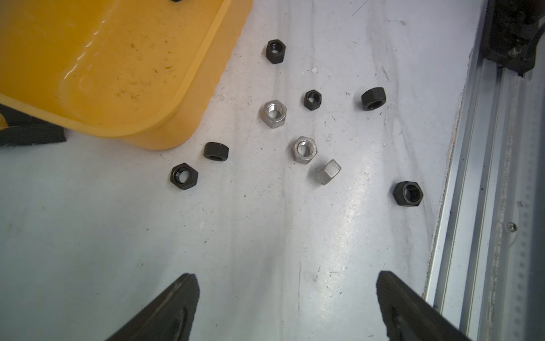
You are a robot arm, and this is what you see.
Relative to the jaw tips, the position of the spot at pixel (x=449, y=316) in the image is lower.
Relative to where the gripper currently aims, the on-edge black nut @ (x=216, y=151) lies 2.2 inches left and 1.0 inches up.
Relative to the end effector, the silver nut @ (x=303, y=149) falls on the right.
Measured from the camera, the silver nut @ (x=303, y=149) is 7.8 inches away.
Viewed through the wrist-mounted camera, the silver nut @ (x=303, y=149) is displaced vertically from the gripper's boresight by 0.6 inches up.
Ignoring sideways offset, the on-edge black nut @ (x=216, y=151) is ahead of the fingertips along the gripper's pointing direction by 4.0 inches.
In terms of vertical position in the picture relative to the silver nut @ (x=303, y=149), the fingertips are further down.
